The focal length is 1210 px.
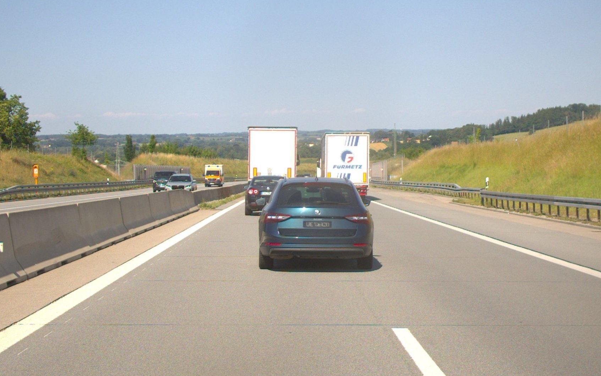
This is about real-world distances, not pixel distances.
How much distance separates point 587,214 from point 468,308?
91.1 feet

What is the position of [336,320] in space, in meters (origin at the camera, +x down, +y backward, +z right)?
(1.37, -12.68, 0.37)

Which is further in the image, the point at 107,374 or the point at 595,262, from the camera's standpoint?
the point at 595,262

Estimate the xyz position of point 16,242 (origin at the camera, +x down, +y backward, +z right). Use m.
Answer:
(0.77, -17.43, -4.08)

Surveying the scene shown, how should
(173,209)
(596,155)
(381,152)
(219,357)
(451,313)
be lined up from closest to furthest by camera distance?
(219,357) < (451,313) < (173,209) < (596,155) < (381,152)

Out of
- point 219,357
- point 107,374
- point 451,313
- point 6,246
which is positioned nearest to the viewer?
point 107,374

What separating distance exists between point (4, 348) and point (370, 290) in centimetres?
638

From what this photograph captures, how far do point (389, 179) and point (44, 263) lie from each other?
51.2 meters

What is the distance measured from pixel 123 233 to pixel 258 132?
3551 centimetres

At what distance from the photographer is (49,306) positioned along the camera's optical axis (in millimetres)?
14058

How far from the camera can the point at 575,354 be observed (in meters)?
10.3

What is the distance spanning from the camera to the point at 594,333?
11769 millimetres

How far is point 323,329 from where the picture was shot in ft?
39.0

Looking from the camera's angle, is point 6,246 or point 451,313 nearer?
point 451,313

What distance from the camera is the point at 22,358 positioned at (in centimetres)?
1000

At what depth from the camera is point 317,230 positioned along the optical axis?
16.6m

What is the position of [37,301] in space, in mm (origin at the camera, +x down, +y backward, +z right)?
(1358, -14614, -3168)

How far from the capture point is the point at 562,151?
64521mm

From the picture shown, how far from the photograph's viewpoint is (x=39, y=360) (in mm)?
10073

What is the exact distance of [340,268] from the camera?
19489mm

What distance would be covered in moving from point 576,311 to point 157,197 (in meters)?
22.7

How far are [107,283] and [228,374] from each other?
7.76 m
